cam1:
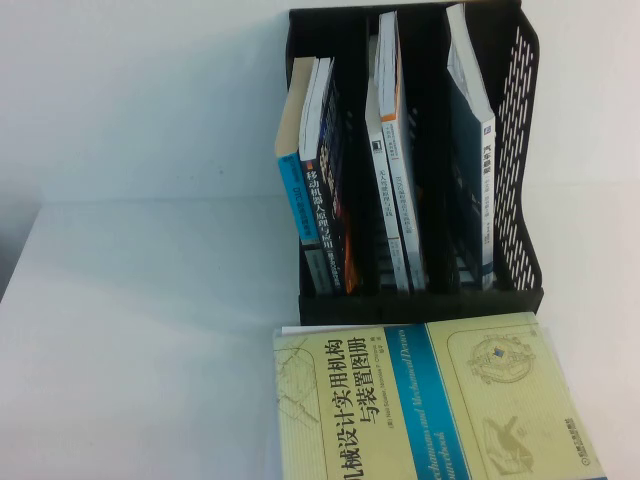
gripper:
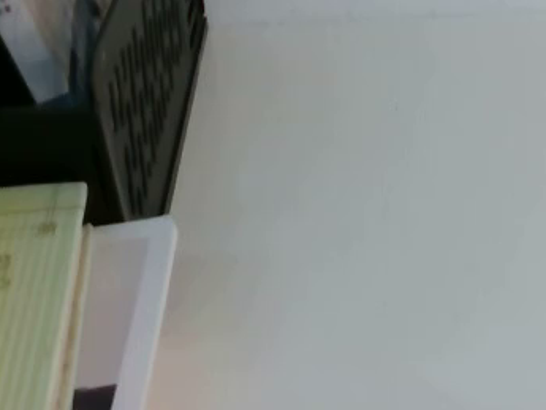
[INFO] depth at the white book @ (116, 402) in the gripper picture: 282 mm
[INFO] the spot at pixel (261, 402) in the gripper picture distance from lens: 340 mm
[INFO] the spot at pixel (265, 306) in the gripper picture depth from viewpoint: 382 mm
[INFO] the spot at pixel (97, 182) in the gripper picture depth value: 348 mm
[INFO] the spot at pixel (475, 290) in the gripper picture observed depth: 380 mm
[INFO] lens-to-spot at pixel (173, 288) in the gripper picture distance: 396 mm
